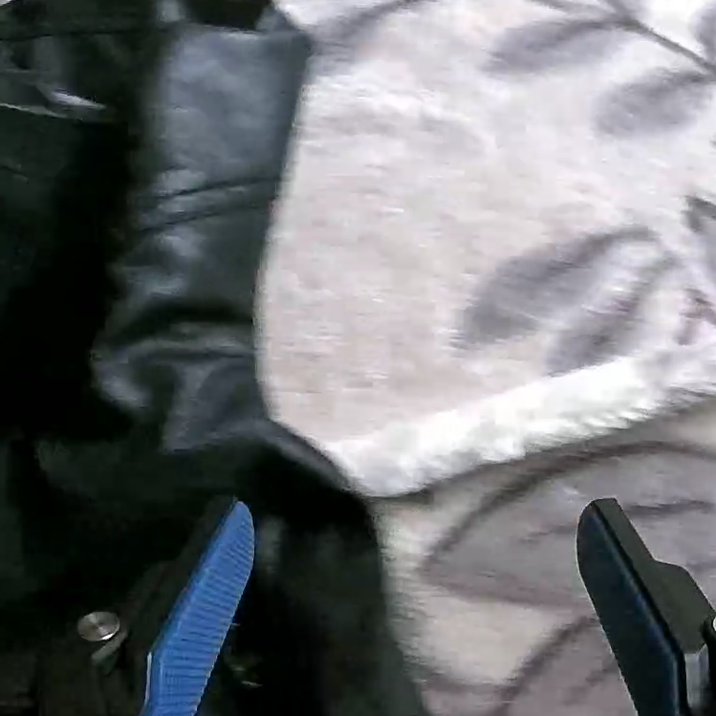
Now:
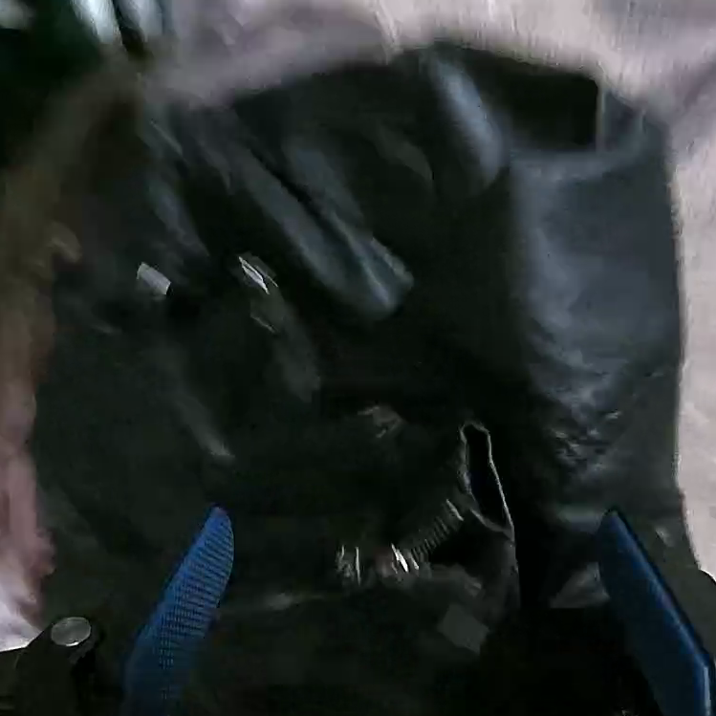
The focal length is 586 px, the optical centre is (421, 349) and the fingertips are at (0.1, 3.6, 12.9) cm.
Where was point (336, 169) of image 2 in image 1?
[63, 61]
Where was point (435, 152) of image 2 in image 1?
[132, 49]
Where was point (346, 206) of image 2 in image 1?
[57, 81]
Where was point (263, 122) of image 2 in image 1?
[25, 22]
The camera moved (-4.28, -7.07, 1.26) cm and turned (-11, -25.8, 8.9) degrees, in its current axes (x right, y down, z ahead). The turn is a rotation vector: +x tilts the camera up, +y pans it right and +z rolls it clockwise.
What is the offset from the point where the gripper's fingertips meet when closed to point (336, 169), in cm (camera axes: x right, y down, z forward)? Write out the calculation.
Same point in image 1: (63, 61)
Lens distortion: too large to triangulate
Depth by eye ≈ 17.8 cm
Right of the camera ≈ -2.7 cm
Down from the camera ≈ -5.7 cm
Offset = (right, down, depth) - fingertips = (-2.7, -5.7, 17.8) - (0.1, 3.6, 12.9) = (-2.8, -9.3, 4.9) cm
Between the fingers? no
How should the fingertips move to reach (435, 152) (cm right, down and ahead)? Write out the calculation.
Same point in image 1: (132, 49)
Lens distortion: too large to triangulate
Depth by eye ≈ 16.1 cm
Right of the camera ≈ 0.4 cm
Down from the camera ≈ -5.7 cm
Offset = (right, down, depth) - fingertips = (0.4, -5.7, 16.1) - (0.1, 3.6, 12.9) = (0.3, -9.3, 3.2) cm
Between the fingers? no
